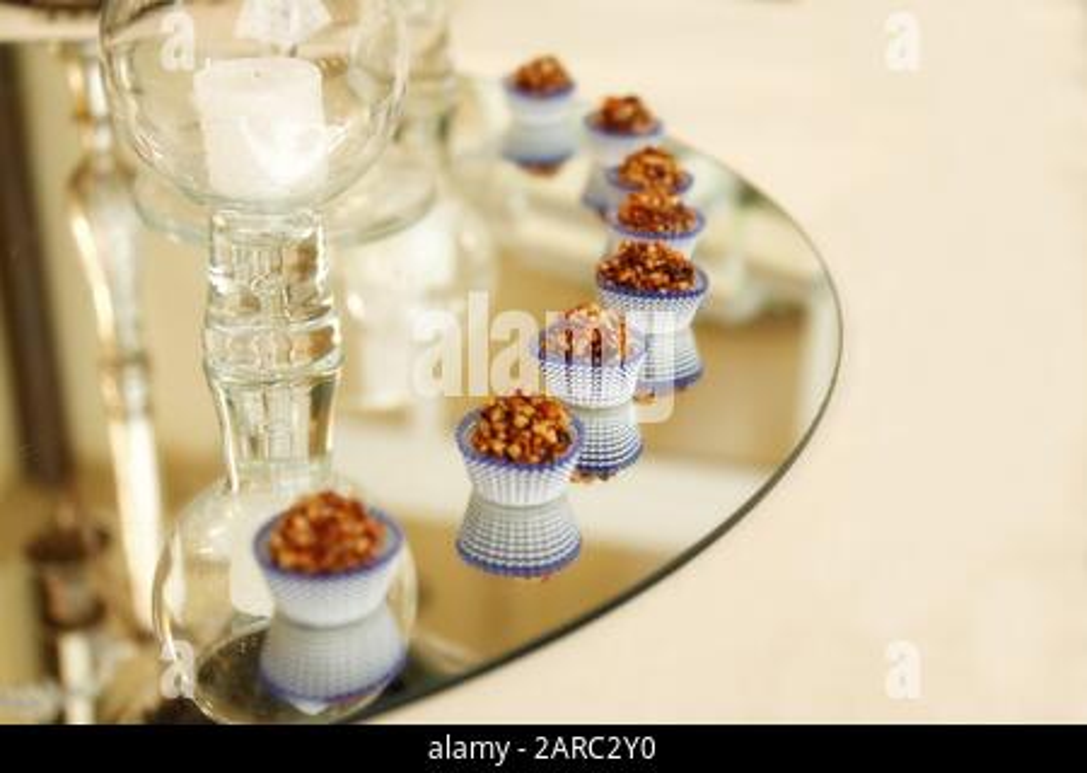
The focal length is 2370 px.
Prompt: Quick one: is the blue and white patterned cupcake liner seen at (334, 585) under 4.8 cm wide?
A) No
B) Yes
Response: B)

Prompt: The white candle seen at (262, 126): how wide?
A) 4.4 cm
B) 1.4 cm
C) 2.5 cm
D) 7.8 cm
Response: A)

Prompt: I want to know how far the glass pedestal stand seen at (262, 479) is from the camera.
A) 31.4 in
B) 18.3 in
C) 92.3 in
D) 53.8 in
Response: A)

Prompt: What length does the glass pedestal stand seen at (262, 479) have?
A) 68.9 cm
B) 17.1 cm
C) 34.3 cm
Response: B)

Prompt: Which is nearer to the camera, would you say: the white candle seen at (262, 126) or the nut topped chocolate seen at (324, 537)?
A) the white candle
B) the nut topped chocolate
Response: B)

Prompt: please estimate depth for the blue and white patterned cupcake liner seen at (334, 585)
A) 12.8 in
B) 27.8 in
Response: B)

